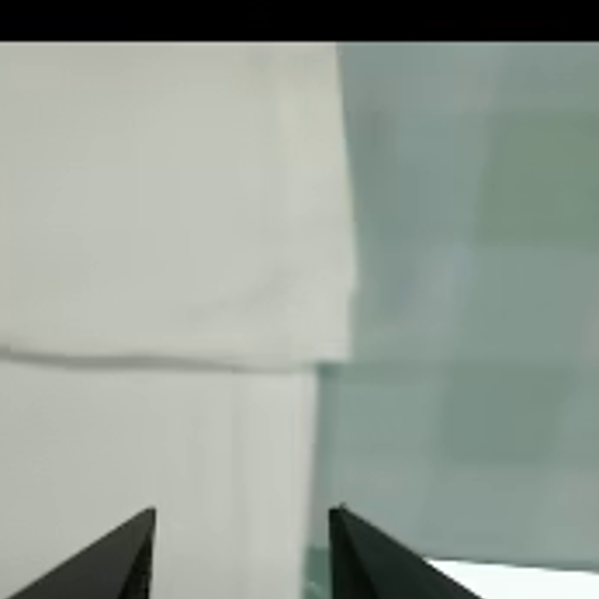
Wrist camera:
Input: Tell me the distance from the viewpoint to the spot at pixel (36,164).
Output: 24.9 centimeters
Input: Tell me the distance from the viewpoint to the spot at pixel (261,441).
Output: 27.9 centimeters
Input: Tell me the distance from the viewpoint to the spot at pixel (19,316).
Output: 26.4 centimeters
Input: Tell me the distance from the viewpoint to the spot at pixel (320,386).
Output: 27.1 centimeters
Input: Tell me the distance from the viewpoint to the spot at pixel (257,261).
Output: 25.7 centimeters
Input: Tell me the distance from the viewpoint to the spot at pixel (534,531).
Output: 29.1 centimeters
